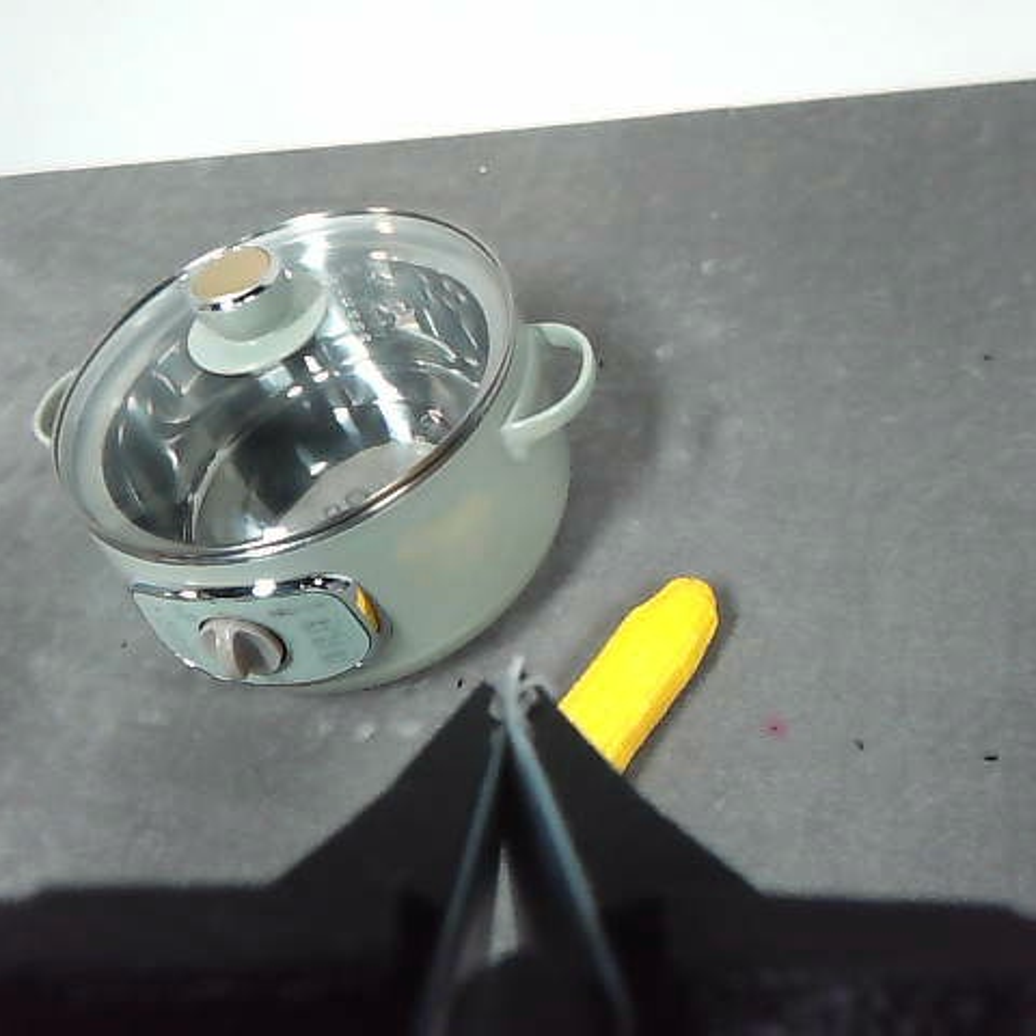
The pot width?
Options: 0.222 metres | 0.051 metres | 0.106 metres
0.222 metres
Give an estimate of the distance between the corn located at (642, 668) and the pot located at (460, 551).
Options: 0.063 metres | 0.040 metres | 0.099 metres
0.099 metres
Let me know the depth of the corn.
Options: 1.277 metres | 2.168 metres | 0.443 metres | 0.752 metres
0.443 metres
